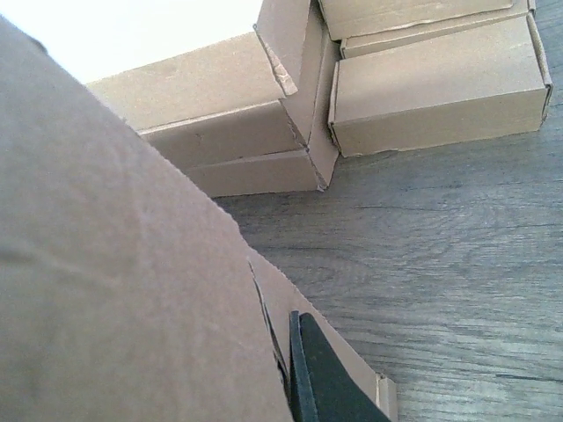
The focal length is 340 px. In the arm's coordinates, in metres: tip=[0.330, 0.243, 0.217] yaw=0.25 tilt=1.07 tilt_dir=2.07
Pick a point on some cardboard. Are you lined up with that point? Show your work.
Cardboard: at (358, 18)
Where the gripper would land, going straight down: (388, 391)
Error right in the image ≈ 0.034 m, ignoring height (the point only appears left of the landing spot because of the viewpoint)
Error up in the image ≈ 0.355 m
Image right, in the arm's axes = (cos(yaw), sin(yaw)) = (cos(0.25), sin(0.25)) = (0.969, 0.247)
Image up, in the arm's axes = (-sin(yaw), cos(yaw)) = (-0.247, 0.969)
Move = error right * image right + error up * image up = 0.034 * (0.969, 0.247) + 0.355 * (-0.247, 0.969) = (-0.055, 0.352) m
Goal = tip + move = (0.330, 0.243) + (-0.055, 0.352) = (0.275, 0.595) m
Length of the move = sqrt((-0.055)^2 + 0.352^2) = 0.356 m
Lined up (within 0.02 m)? 0.356 >= 0.02, so no
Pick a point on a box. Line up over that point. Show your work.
Box: at (473, 83)
Where the gripper would land, going straight down: (388, 391)
Error right in the image ≈ 0.113 m
Error up in the image ≈ 0.231 m
Image right, in the arm's axes = (cos(yaw), sin(yaw)) = (cos(0.25), sin(0.25)) = (0.969, 0.247)
Image up, in the arm's axes = (-sin(yaw), cos(yaw)) = (-0.247, 0.969)
Move = error right * image right + error up * image up = 0.113 * (0.969, 0.247) + 0.231 * (-0.247, 0.969) = (0.052, 0.252) m
Goal = tip + move = (0.330, 0.243) + (0.052, 0.252) = (0.382, 0.495) m
Length of the move = sqrt(0.052^2 + 0.252^2) = 0.257 m
Lined up before moving (within 0.02 m)? 0.257 >= 0.02, so no
